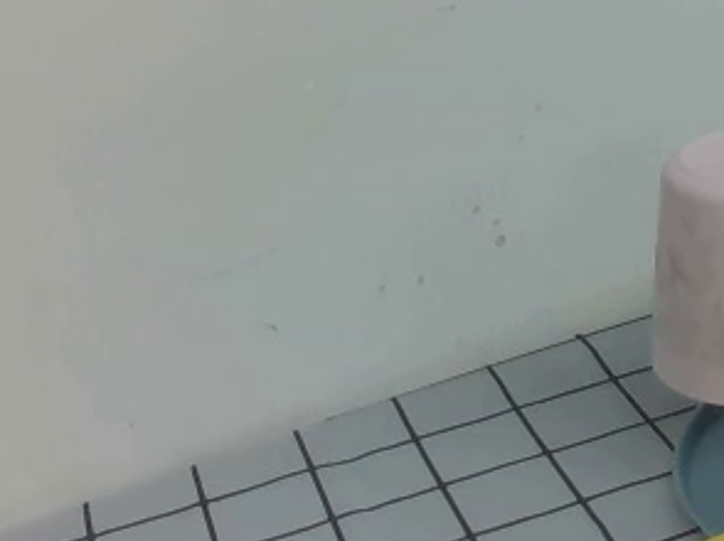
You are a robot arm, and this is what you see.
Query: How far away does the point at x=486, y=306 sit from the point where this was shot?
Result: Its depth is about 69.0 cm.
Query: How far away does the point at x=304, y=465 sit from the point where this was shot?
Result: Its depth is about 64.8 cm.
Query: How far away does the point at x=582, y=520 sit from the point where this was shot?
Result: Its depth is about 58.0 cm.
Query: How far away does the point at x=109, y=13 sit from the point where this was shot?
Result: Its depth is about 57.9 cm.
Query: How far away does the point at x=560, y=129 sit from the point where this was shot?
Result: Its depth is about 66.6 cm.
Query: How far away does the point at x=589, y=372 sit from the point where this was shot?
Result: Its depth is about 67.8 cm.
